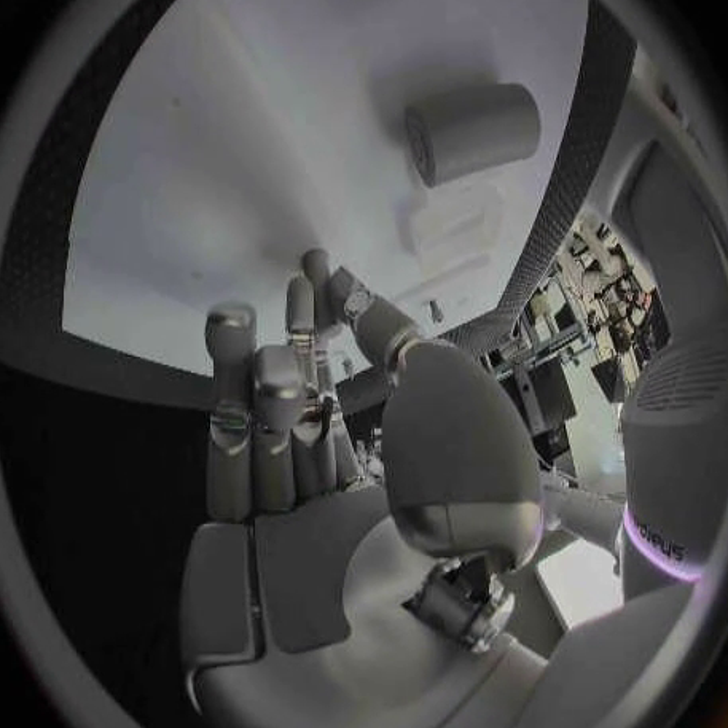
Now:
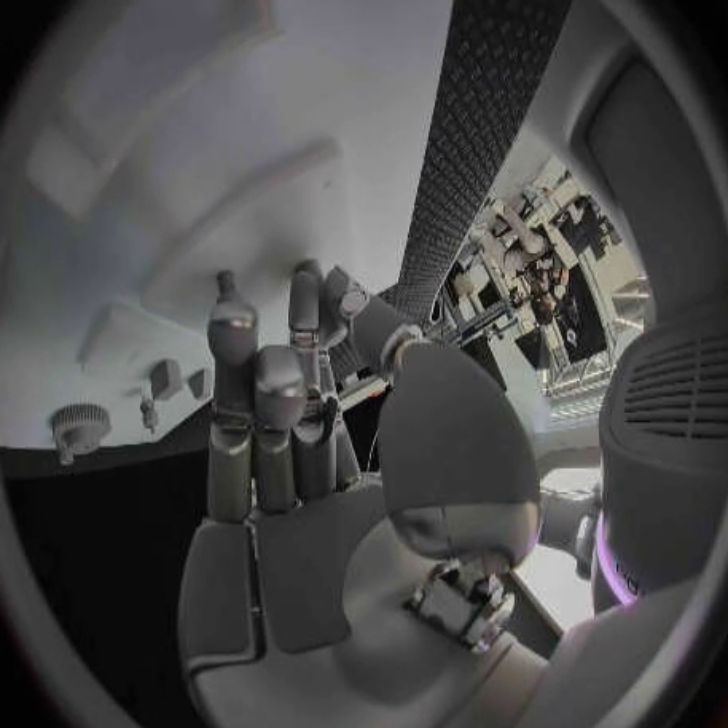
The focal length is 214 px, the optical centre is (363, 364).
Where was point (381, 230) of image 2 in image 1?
[495, 280]
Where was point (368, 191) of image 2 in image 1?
[494, 265]
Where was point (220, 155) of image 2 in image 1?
[452, 254]
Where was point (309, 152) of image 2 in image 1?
[479, 254]
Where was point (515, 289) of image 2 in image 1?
[593, 312]
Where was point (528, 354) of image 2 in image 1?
[603, 384]
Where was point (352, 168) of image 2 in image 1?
[491, 258]
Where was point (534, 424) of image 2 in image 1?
[600, 461]
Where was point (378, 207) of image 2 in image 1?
[496, 271]
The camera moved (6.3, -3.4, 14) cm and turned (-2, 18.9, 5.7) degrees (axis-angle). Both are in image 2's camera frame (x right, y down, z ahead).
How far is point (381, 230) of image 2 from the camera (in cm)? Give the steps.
Match in image 1: (495, 280)
Lens distortion: too large to triangulate
Depth: about 13.9 cm
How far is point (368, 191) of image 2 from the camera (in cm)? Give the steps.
Match in image 1: (494, 265)
Lens distortion: too large to triangulate
Depth: about 10.5 cm
